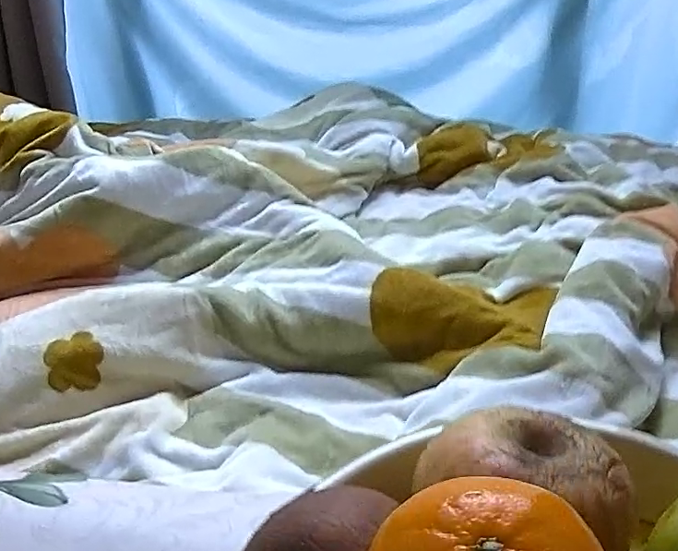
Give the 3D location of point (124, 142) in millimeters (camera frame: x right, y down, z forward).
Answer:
(-314, -203, 960)

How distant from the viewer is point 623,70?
1298 mm

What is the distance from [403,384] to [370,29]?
3.147 ft

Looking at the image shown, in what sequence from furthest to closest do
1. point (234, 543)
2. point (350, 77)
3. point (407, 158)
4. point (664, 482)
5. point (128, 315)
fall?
1. point (350, 77)
2. point (407, 158)
3. point (128, 315)
4. point (234, 543)
5. point (664, 482)

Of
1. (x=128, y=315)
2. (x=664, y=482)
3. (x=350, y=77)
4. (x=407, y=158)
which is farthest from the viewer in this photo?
(x=350, y=77)

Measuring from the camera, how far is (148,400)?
2.037 feet

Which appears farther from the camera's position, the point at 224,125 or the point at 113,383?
the point at 224,125

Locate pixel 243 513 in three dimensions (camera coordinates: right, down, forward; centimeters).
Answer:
(-4.3, 9.7, 27.6)

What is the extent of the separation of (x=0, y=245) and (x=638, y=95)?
3.935ft

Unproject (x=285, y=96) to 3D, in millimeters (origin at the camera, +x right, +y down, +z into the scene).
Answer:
(-124, -384, 1439)

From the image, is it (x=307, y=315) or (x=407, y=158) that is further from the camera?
(x=407, y=158)

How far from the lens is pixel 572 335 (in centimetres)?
54.2

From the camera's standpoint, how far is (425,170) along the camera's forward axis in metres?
1.003

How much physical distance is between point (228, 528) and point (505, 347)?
34.7 cm

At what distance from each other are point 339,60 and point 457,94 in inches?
9.98

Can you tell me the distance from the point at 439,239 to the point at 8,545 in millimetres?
657

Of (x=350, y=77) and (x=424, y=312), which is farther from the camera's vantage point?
(x=350, y=77)

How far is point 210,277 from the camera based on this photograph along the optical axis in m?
0.773

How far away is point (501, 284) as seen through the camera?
73.0 centimetres

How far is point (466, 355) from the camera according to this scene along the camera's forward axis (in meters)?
0.592

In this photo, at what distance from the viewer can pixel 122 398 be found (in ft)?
2.060

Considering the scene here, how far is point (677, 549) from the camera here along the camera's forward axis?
172mm

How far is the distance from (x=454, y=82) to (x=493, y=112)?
0.103 m
